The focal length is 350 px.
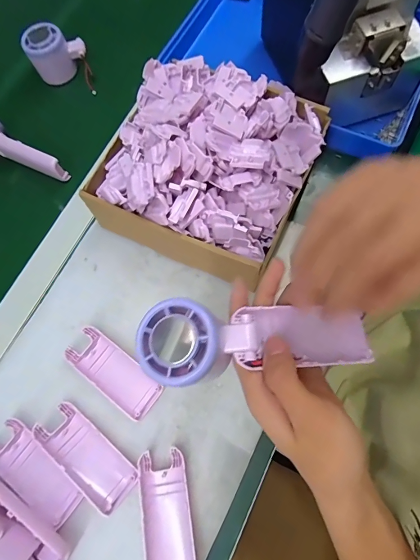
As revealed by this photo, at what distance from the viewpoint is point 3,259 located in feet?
2.596

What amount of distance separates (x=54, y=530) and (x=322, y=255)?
0.322 meters

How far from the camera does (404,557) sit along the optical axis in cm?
23.7

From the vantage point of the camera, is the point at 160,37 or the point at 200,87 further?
the point at 160,37

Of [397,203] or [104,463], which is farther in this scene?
[104,463]

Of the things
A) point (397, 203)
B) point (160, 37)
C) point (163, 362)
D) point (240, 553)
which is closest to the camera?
point (397, 203)

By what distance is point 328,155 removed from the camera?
42.7 centimetres

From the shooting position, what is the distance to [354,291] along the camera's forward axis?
210 mm

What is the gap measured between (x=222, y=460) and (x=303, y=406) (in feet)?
0.525

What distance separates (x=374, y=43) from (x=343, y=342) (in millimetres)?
302

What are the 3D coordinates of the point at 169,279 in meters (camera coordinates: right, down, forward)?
(-0.046, -0.001, 0.391)

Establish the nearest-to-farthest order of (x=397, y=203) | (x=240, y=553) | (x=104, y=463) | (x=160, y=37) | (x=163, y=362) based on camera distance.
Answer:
(x=397, y=203)
(x=163, y=362)
(x=104, y=463)
(x=240, y=553)
(x=160, y=37)

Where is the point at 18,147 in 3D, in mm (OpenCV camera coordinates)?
(-233, -161, 419)

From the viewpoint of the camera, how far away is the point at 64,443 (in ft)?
1.086

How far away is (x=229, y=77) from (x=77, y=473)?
1.343ft

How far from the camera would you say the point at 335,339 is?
0.861 feet

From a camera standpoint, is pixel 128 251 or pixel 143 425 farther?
pixel 128 251

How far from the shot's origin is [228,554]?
317 millimetres

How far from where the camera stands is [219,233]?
12.61 inches

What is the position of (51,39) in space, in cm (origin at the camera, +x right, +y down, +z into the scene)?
(-21.0, -32.0, 45.3)

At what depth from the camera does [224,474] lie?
33.1 cm

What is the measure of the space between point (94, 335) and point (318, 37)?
0.342m

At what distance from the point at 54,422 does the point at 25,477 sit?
55 mm
